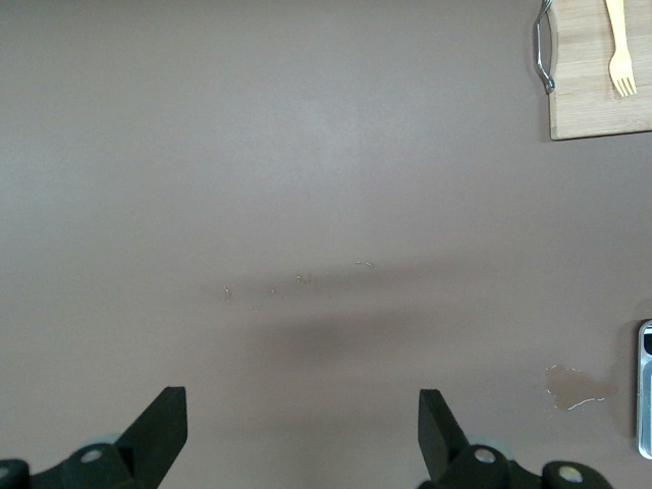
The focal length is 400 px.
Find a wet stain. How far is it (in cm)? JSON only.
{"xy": [574, 387], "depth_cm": 56.1}
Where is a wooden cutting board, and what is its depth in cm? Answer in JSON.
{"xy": [587, 107], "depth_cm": 50.4}
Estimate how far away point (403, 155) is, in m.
0.522
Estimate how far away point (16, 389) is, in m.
0.581
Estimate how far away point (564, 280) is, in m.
0.540
